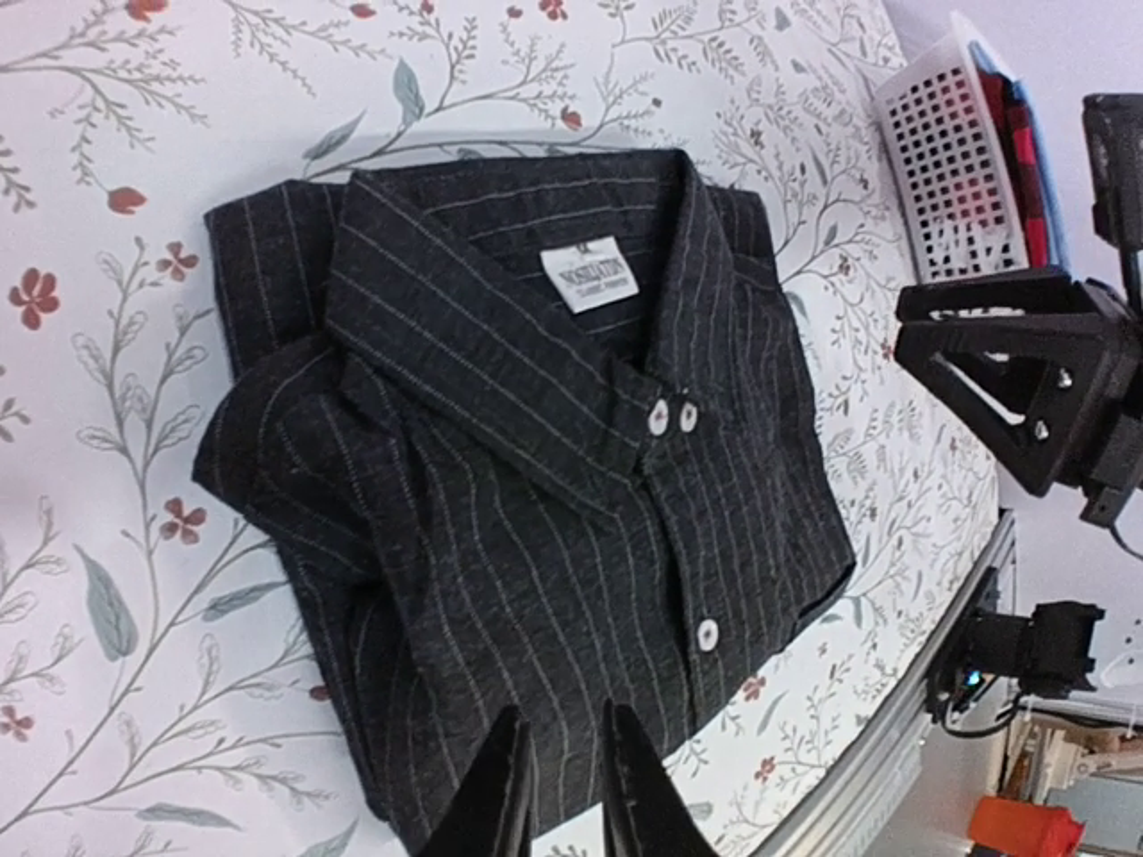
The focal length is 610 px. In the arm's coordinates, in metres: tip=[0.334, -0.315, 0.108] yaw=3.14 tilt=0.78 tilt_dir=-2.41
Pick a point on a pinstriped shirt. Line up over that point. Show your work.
Pinstriped shirt: at (542, 507)
Going straight down, the gripper lands at: (441, 648)
Gap right in the image ≈ 0.035 m
Gap up in the image ≈ 0.031 m
Image right, in the arm's axes = (cos(yaw), sin(yaw)) = (cos(3.14), sin(3.14)) = (-1.000, 0.002)
Image up, in the arm's axes = (-sin(yaw), cos(yaw)) = (-0.002, -1.000)
Move = gap right × image right + gap up × image up = 0.035 × (-1.000, 0.002) + 0.031 × (-0.002, -1.000) = (-0.035, -0.031) m
Target = tip + move = (0.334, -0.315) + (-0.035, -0.031) = (0.299, -0.346) m
Length of the move = √((-0.035)² + (-0.031)²) = 0.047 m
Lined up to begin with (within 0.02 m)? 0.047 ≥ 0.02, so no
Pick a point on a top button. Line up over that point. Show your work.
Top button: at (661, 415)
Going straight down, the gripper lands at: (441, 648)
Gap right in the image ≈ 0.080 m
Gap up in the image ≈ 0.057 m
Image right, in the arm's axes = (cos(yaw), sin(yaw)) = (cos(3.14), sin(3.14)) = (-1.000, 0.002)
Image up, in the arm's axes = (-sin(yaw), cos(yaw)) = (-0.002, -1.000)
Move = gap right × image right + gap up × image up = 0.080 × (-1.000, 0.002) + 0.057 × (-0.002, -1.000) = (-0.080, -0.057) m
Target = tip + move = (0.334, -0.315) + (-0.080, -0.057) = (0.254, -0.372) m
Length of the move = √((-0.080)² + (-0.057)²) = 0.098 m
Lined up to begin with (within 0.02 m)? 0.098 ≥ 0.02, so no
